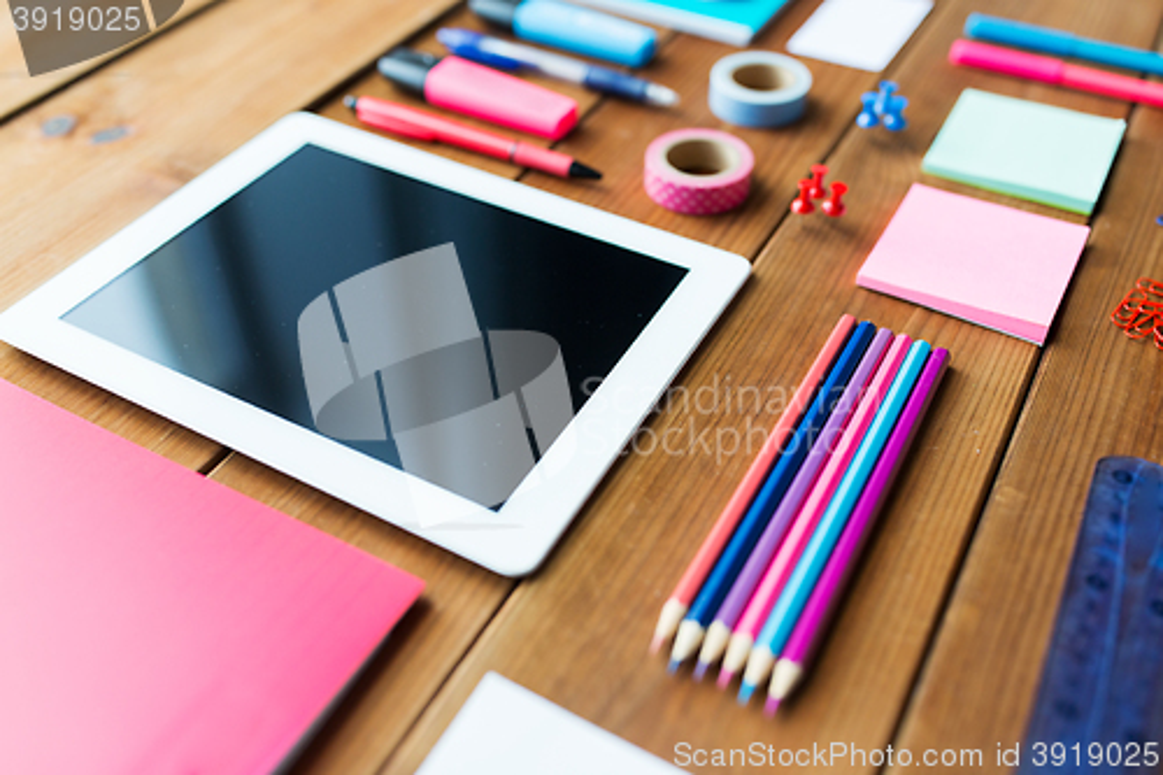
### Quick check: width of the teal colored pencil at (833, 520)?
0.008 metres

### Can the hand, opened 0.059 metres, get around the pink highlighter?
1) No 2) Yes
2

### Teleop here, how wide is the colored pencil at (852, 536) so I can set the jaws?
0.008 metres

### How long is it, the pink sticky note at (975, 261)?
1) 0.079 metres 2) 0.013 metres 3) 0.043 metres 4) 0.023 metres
1

